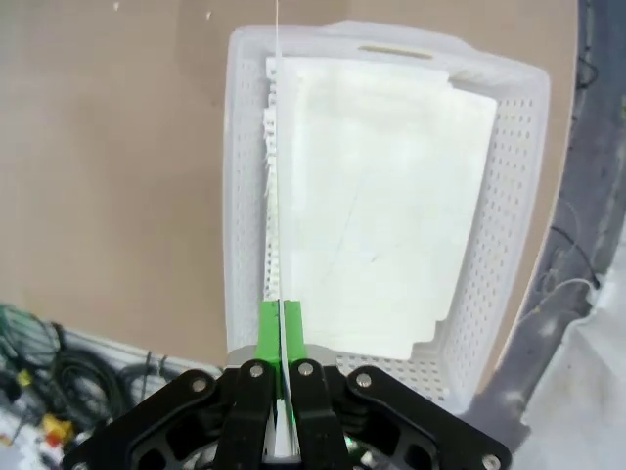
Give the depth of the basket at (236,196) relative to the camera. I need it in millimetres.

Its depth is about 240 millimetres.

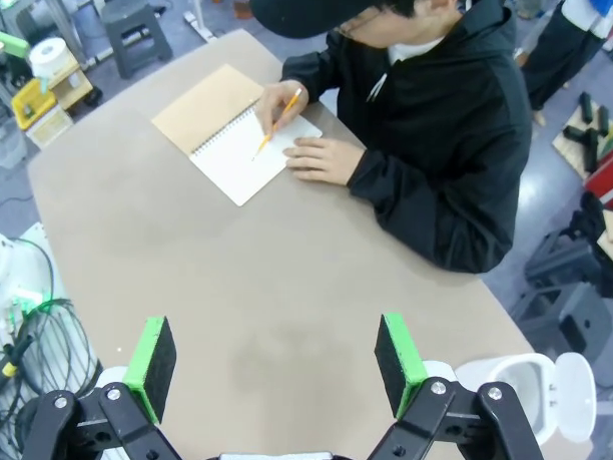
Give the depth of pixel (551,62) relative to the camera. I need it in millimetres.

Its depth is about 1320 millimetres.

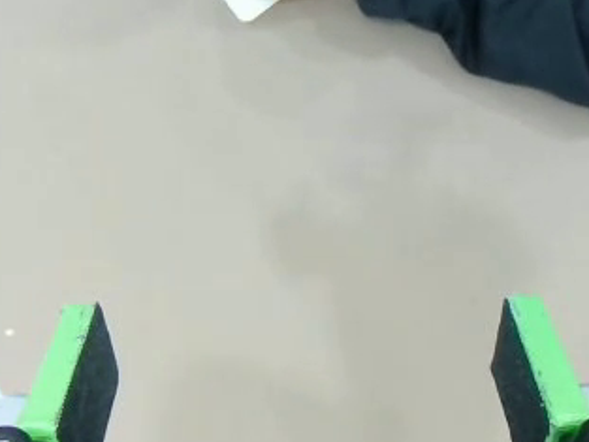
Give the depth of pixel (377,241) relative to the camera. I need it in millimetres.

Its depth is about 518 millimetres.

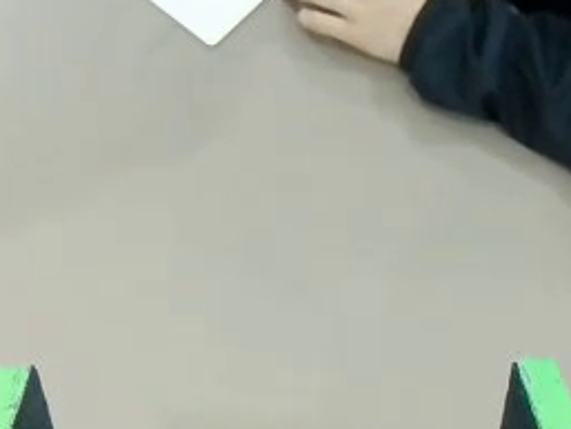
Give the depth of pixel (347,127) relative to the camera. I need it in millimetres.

Its depth is about 611 millimetres.

